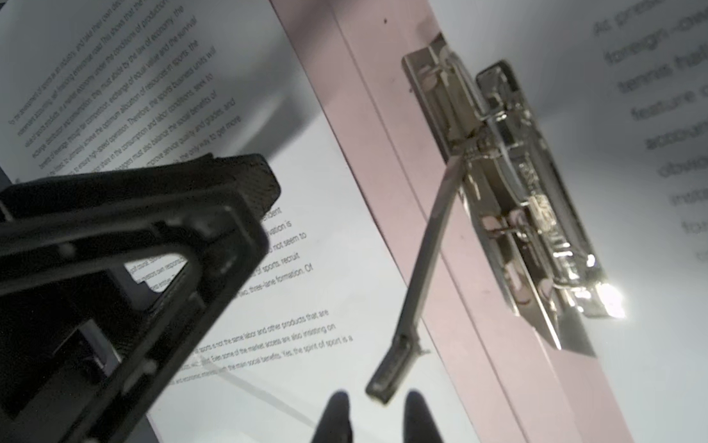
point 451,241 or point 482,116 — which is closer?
point 482,116

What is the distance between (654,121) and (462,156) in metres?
0.048

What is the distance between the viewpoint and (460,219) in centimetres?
13.4

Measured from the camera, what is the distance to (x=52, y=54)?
0.650 feet

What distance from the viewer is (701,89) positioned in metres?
0.077

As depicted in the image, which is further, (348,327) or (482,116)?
(348,327)

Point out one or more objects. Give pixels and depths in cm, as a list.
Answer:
- clip (516, 195): 11.5 cm
- single sheet (131, 28): 17.0 cm

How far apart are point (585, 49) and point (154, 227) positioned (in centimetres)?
9.6

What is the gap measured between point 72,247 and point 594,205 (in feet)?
0.369

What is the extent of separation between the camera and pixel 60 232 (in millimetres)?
80

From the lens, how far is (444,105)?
11.8 cm

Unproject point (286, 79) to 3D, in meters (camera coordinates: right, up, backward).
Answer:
(-0.023, 0.047, -0.148)

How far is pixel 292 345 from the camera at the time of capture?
0.195 meters

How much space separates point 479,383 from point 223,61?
0.140 metres

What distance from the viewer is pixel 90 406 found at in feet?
0.281

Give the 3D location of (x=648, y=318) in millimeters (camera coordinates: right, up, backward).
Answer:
(73, -22, -106)

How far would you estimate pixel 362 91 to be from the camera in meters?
0.136
